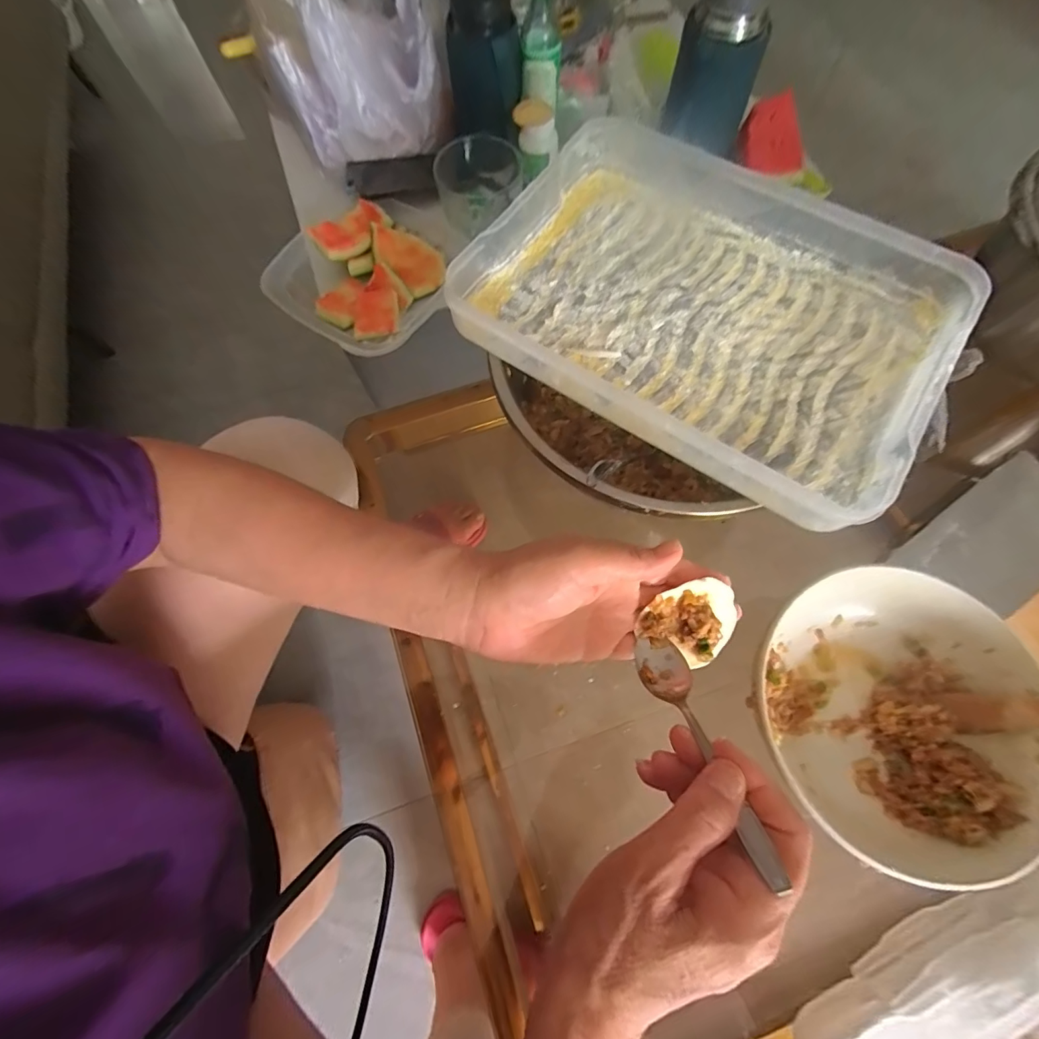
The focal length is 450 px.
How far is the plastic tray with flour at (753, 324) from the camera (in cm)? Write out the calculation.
Opposite edges: (466, 248), (917, 457)
Actual size parallel to the image plane ≈ 35.2 cm
Apparent size = √((917 - 466)² + (457 - 248)²) = 497 px
Distance = focal length · actual size / apparent size = 450 · 35.2 / 497 = 31.9 cm
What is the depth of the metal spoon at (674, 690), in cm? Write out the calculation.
Opposite edges: (647, 637), (775, 893)
Actual size parallel to the image plane ≈ 14.5 cm
Apparent size = √((775 - 647)² + (893 - 637)²) = 286 px
Distance = focal length · actual size / apparent size = 450 · 14.5 / 286 = 22.8 cm
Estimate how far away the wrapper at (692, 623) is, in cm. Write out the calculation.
Opposite edges: (730, 586), (685, 660)
Actual size parallel to the image plane ≈ 5.4 cm
Apparent size = √((730 - 685)² + (660 - 586)²) = 87 px
Distance = focal length · actual size / apparent size = 450 · 5.4 / 87 = 27.9 cm
